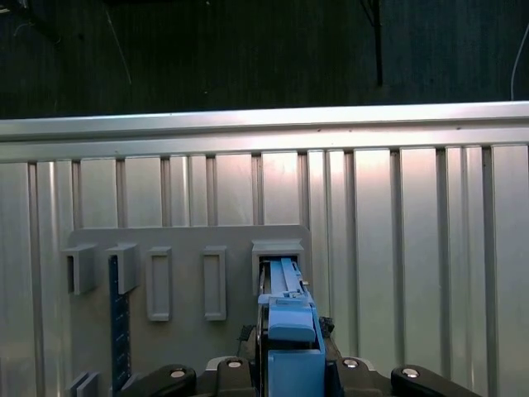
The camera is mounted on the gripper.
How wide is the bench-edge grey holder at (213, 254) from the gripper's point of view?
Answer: 1.8 centimetres
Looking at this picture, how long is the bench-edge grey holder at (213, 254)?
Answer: 6.0 centimetres
